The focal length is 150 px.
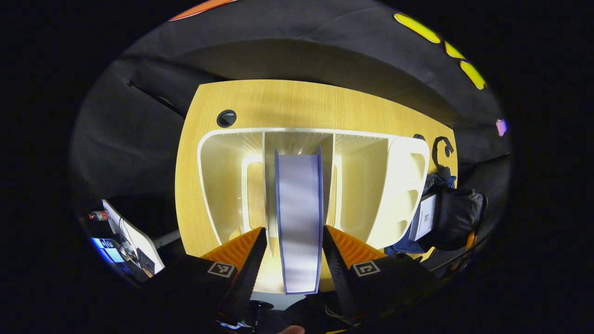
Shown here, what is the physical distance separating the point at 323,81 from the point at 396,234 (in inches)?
17.86

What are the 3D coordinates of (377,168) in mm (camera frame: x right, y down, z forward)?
(117, 0, 190)

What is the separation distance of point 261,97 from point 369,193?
13.74 inches

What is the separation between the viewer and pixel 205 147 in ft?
0.506

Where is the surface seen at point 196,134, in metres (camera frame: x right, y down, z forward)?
(-0.263, -0.103, 0.312)

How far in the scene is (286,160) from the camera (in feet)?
0.345

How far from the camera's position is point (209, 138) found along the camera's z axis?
0.150m

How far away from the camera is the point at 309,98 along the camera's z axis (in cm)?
34.2

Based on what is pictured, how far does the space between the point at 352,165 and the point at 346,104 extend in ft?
0.675

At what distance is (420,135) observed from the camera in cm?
36.6

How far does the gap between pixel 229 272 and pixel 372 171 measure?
0.728ft

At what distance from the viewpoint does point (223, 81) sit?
1.061 ft

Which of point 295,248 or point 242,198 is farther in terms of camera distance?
point 242,198

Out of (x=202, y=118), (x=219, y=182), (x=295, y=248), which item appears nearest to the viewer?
(x=295, y=248)

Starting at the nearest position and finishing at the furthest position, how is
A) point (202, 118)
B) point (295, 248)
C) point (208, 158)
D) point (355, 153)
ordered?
point (295, 248) < point (208, 158) < point (355, 153) < point (202, 118)

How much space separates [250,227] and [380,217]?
0.289 meters

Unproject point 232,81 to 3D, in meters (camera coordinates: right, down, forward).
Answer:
(-0.184, -0.285, 0.325)

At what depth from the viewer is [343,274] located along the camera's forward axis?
0.221 feet

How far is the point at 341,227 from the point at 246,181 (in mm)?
259

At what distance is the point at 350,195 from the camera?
0.291 m

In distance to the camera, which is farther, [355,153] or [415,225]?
[415,225]

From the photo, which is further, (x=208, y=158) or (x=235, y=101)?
(x=235, y=101)

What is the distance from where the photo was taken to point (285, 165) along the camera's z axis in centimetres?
10.5
